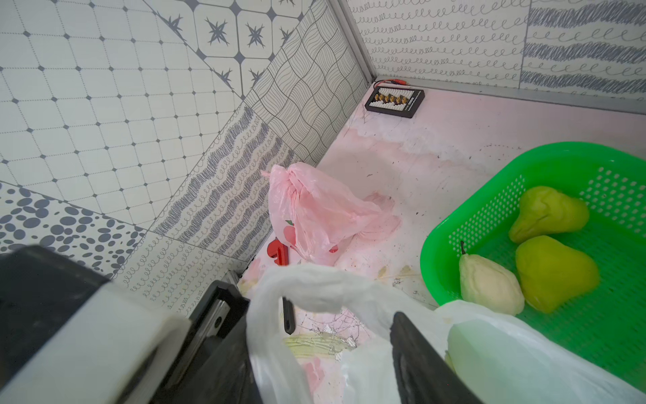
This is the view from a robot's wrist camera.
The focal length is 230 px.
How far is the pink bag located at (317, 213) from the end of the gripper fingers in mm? 330
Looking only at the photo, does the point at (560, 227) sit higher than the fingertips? yes
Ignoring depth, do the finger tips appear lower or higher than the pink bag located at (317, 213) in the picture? lower
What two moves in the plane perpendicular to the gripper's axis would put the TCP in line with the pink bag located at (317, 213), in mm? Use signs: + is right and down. (-8, 127)
